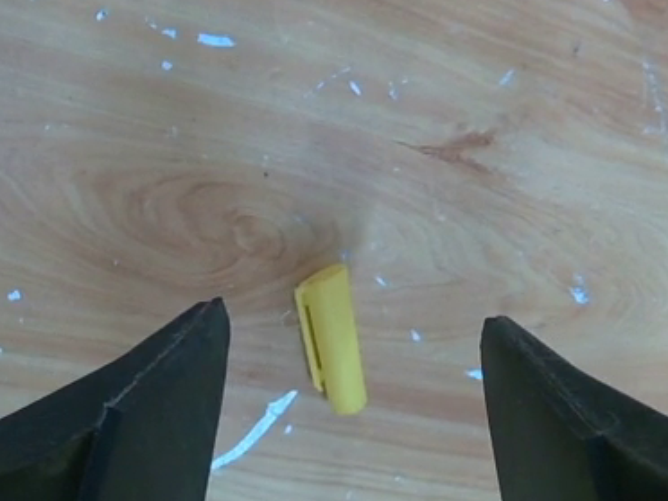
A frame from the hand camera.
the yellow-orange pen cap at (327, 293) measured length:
3.8 cm.
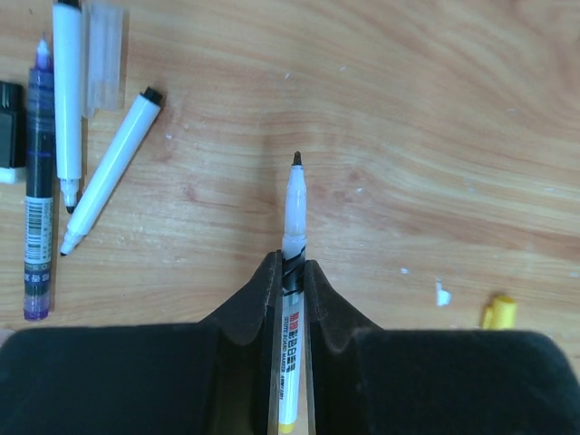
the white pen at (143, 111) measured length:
8.3 cm.
